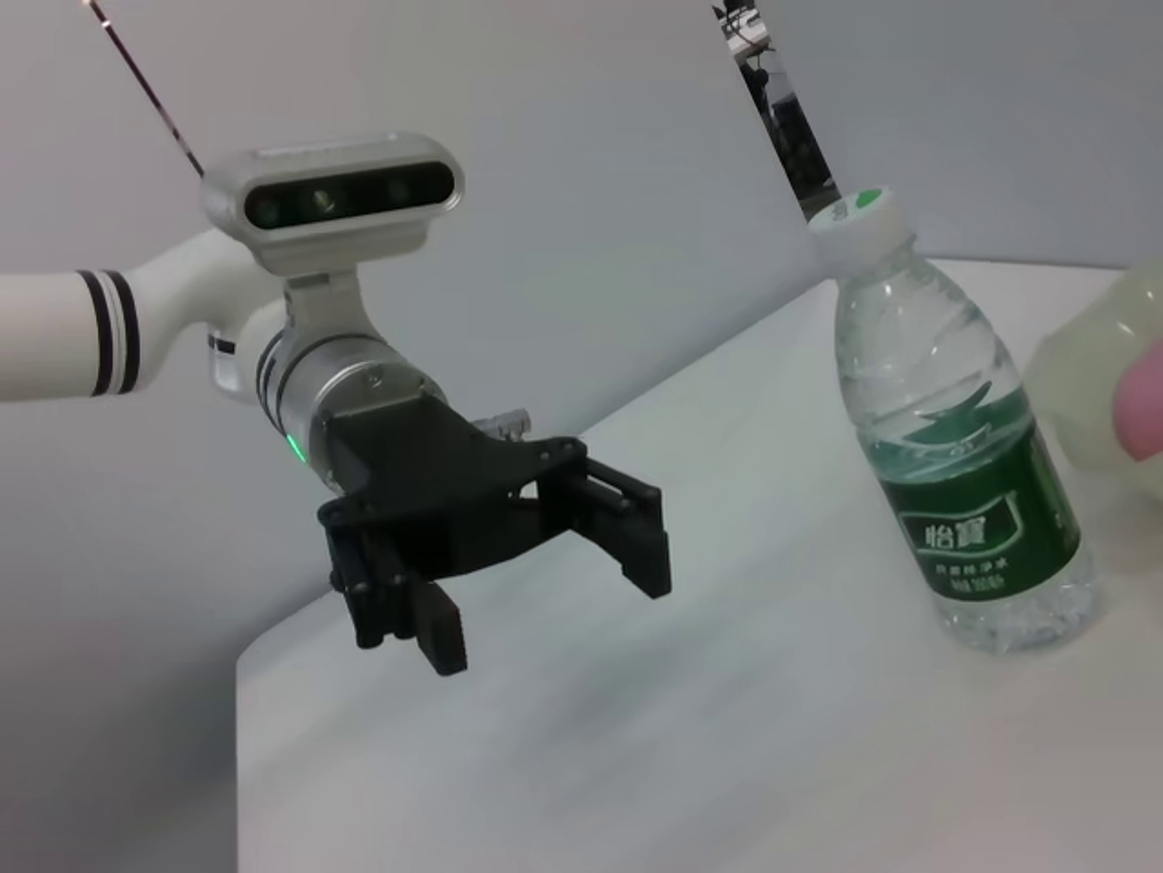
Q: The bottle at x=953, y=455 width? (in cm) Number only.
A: 6.0
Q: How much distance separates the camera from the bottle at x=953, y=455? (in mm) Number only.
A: 388
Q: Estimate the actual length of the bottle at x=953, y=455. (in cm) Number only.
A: 18.2
